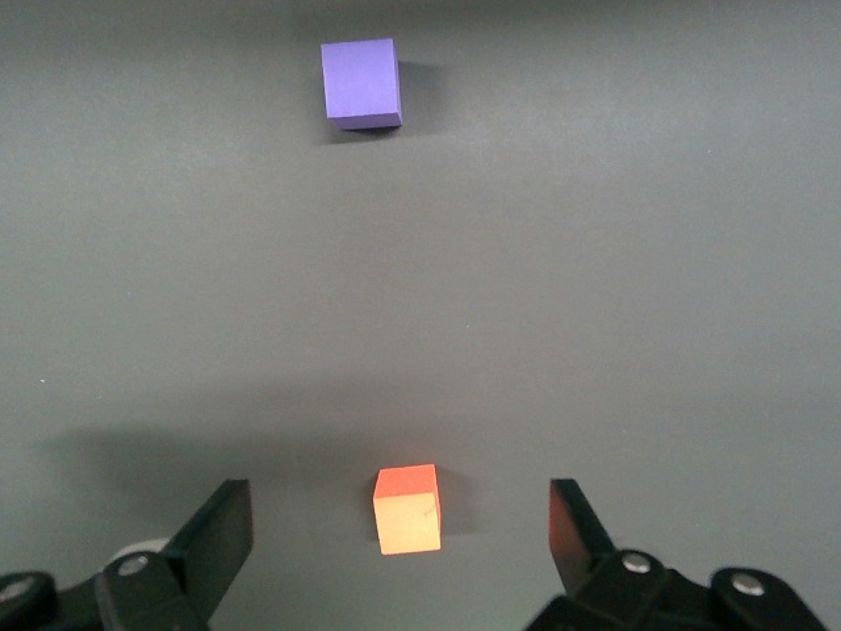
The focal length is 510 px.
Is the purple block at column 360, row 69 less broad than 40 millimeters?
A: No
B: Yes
A

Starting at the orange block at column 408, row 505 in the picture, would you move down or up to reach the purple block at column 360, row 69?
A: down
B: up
B

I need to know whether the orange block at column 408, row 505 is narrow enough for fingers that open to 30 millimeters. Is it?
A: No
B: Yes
A

